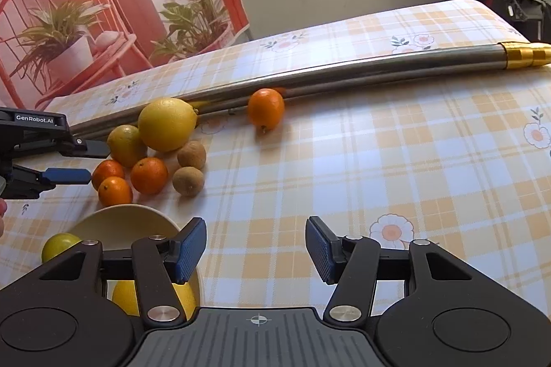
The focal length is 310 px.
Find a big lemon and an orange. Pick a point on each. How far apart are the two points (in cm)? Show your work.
Big lemon: pixel (166, 124), depth ≈ 30.3 cm
Orange: pixel (148, 178), depth ≈ 28.3 cm
Offset across the image ≈ 5.5 cm
Depth offset = 30.3 - 28.3 = 2.0 cm
Total distance = √(offset across the image² + depth offset²) = √(5.5² + 2.0²) = 5.9 cm
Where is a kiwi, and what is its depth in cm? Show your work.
Pixel: (192, 155)
Opposite edges: (178, 151), (206, 156)
Size in pixels = √((206 - 178)² + (156 - 151)²) = 28 px
Real size ≈ 2.7 cm
Distance from the camera = focal length × real size / size in pixels = 310 × 2.7 / 28 = 29.9 cm
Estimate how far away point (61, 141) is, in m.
0.234
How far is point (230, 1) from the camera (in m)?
1.128
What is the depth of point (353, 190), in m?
0.229
